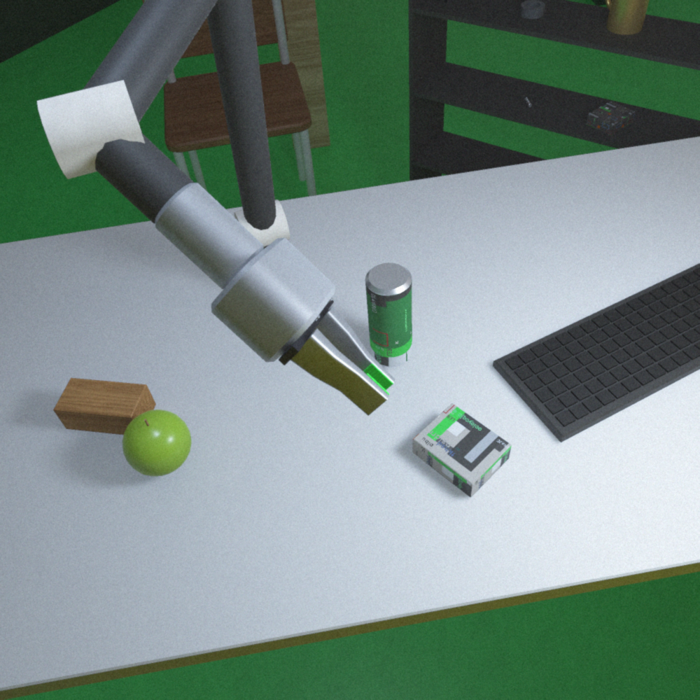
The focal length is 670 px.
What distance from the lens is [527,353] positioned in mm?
820

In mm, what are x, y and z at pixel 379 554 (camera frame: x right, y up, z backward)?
(30, -209, -683)

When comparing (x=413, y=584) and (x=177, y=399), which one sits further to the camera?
(x=177, y=399)

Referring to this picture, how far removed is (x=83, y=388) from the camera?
2.633ft

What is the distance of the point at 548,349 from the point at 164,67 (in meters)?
0.55

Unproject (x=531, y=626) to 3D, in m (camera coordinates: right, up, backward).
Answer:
(0.390, -0.595, -1.440)

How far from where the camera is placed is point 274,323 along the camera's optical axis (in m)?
0.44

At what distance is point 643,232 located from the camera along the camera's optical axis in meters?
0.97

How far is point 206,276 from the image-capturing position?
0.98 m

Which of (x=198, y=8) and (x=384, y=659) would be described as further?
(x=384, y=659)

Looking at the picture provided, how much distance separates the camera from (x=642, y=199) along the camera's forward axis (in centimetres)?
102.4

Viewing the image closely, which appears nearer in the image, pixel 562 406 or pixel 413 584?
pixel 413 584

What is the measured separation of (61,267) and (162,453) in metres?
0.45

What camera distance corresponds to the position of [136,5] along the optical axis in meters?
3.81

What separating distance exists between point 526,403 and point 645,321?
19.9cm

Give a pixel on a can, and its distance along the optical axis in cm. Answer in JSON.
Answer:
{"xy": [390, 313], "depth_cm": 76.7}

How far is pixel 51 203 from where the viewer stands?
8.531 ft

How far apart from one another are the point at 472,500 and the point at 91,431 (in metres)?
0.46
